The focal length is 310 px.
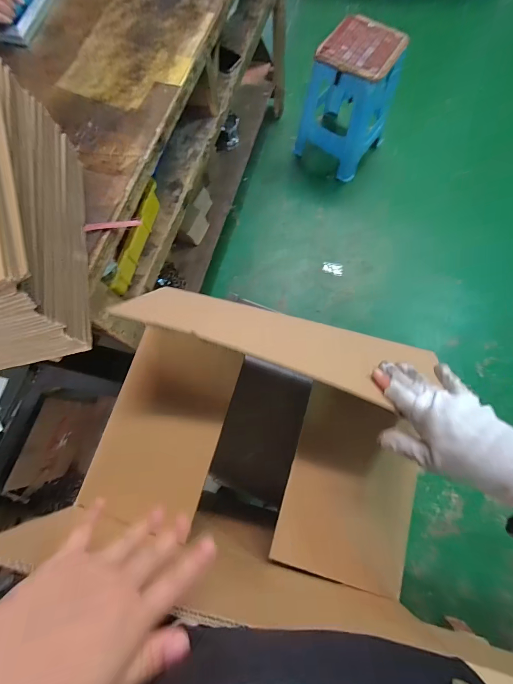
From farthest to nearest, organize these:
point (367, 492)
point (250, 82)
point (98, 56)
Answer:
point (250, 82), point (98, 56), point (367, 492)

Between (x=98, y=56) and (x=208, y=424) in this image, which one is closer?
(x=208, y=424)

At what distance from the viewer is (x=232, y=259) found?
1394mm

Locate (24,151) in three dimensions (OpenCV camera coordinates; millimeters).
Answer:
(-372, -305, 494)

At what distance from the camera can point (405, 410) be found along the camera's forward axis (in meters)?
0.34

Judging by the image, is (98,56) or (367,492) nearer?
(367,492)

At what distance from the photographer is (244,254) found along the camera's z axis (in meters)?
1.41

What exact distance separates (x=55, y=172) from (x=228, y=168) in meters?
0.88

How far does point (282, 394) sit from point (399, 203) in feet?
4.50

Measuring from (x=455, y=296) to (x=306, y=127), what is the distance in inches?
41.04

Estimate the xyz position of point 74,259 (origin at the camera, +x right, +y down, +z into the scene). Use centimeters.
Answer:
(-33.3, -15.1, 56.4)

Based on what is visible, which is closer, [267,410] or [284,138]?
[267,410]

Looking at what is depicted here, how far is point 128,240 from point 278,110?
1294mm

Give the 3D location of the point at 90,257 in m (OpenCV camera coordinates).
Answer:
(-0.328, -0.166, 0.607)

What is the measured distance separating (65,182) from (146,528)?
630 millimetres

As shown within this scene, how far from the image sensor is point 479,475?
28.5cm

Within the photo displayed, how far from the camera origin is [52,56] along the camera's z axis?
754 mm

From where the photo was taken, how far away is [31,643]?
153 millimetres

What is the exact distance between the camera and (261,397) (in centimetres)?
72.7

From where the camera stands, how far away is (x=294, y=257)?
141.7 cm

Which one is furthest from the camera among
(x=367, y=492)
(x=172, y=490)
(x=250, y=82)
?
(x=250, y=82)

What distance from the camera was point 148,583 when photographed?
8.78 inches

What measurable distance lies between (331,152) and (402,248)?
23.17 inches
